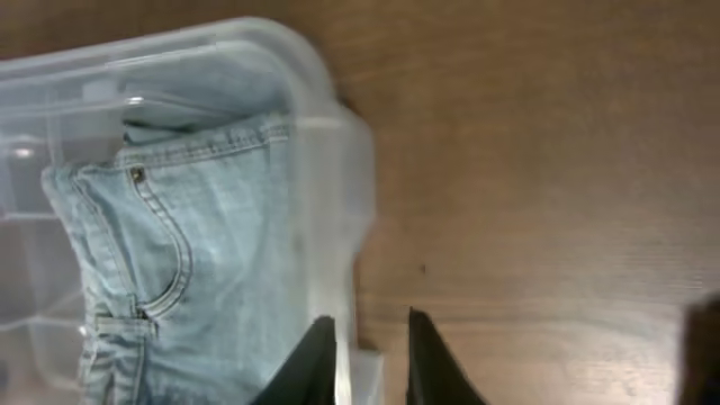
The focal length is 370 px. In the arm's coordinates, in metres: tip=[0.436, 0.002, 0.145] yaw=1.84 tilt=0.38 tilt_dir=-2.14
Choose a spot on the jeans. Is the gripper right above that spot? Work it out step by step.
Jeans: pixel (191, 249)
Going straight down, the gripper lands at: (419, 221)
Offset right in the picture ≈ -0.151 m
Offset up in the picture ≈ -0.023 m
Picture right, in the arm's axes = (cos(yaw), sin(yaw)) = (cos(1.84), sin(1.84)) = (-0.266, 0.964)
Picture up, in the arm's axes = (-sin(yaw), cos(yaw)) = (-0.964, -0.266)
Move = offset right × picture right + offset up × picture up = -0.151 × (-0.266, 0.964) + (-0.023) × (-0.964, -0.266) = (0.062, -0.139) m
New position = tip + move = (0.436, 0.002) + (0.062, -0.139) = (0.498, -0.137) m
Length of the move = √(0.062² + (-0.139)²) = 0.152 m
Lined up (within 0.02 m)? 0.152 ≥ 0.02, so no
